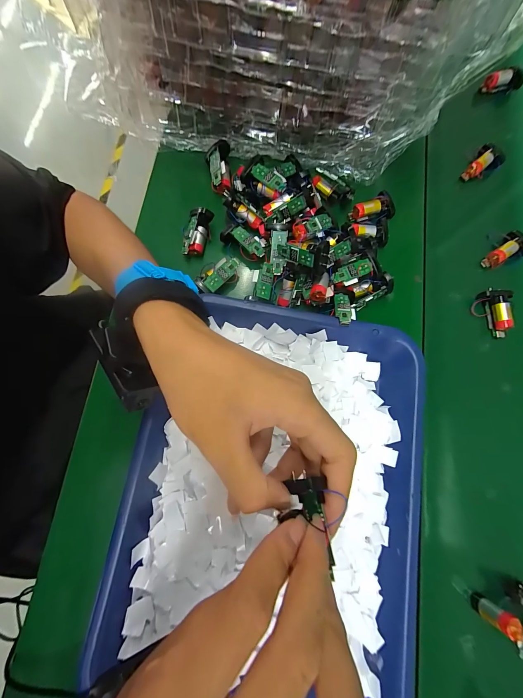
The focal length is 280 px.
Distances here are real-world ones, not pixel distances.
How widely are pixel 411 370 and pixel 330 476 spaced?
0.539 ft

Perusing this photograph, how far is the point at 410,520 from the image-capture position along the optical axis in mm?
238

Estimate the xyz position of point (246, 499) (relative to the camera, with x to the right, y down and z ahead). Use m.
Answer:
(-0.008, 0.075, 0.138)

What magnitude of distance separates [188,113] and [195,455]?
378mm

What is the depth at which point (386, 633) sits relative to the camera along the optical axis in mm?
231

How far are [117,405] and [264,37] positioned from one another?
0.353 m

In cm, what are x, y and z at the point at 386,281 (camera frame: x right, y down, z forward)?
(13.2, -7.1, 29.4)

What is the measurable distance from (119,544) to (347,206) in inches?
16.38

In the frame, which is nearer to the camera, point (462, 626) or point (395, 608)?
point (395, 608)

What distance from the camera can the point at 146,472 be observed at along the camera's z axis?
0.238 m

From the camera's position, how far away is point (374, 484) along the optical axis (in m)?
0.261

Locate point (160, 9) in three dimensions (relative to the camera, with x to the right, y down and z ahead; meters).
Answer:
(-0.079, -0.265, 0.216)

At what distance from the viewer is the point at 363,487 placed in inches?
10.28

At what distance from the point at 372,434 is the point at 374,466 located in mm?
29

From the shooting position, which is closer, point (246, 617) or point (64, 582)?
point (246, 617)

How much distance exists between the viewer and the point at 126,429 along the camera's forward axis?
0.964 ft

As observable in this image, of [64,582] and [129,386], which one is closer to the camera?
[129,386]

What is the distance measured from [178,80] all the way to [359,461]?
1.394 ft

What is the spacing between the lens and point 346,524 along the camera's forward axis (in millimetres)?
250

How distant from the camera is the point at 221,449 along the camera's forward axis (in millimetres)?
145

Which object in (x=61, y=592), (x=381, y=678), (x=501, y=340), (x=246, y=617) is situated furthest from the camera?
(x=501, y=340)

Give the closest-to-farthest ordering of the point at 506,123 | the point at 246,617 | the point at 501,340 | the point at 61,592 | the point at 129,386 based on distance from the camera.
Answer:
the point at 246,617, the point at 129,386, the point at 61,592, the point at 501,340, the point at 506,123

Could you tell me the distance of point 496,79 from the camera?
381 mm
